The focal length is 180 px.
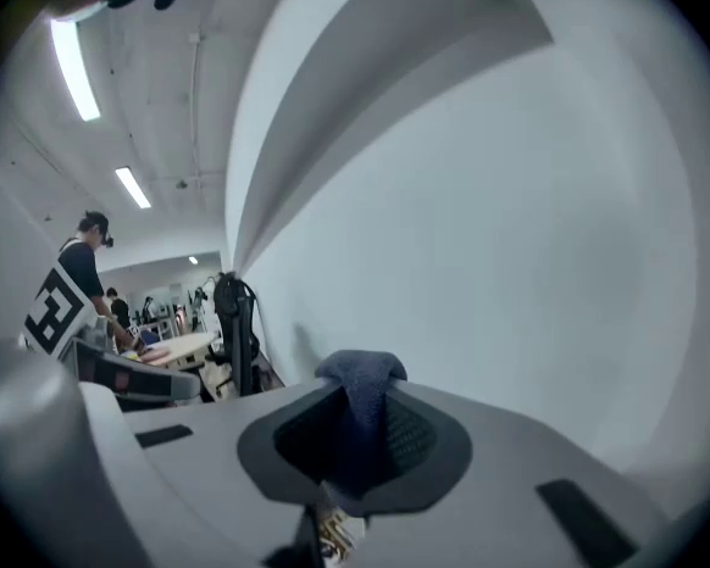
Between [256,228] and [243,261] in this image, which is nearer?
[256,228]

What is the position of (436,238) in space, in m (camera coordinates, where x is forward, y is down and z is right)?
(0.297, -0.079, 0.140)

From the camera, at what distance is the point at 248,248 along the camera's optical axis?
163.7 cm

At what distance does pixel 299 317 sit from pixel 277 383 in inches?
56.76

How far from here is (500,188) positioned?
0.651 ft

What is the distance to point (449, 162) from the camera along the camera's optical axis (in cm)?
24.5

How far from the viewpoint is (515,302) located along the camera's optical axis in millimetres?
213

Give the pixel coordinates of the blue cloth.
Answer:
(359, 368)

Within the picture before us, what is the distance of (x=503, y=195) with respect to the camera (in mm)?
198

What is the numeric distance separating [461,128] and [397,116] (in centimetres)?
14.5

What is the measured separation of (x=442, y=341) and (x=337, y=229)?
0.395 meters

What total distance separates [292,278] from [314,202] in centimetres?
41.7

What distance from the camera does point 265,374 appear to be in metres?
1.988

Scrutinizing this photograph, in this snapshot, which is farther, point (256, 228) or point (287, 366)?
point (287, 366)

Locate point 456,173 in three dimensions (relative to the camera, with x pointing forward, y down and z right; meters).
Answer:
(0.241, -0.174, 0.159)

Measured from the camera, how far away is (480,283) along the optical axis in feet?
0.825

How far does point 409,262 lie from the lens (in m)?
0.351

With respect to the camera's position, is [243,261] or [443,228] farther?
[243,261]
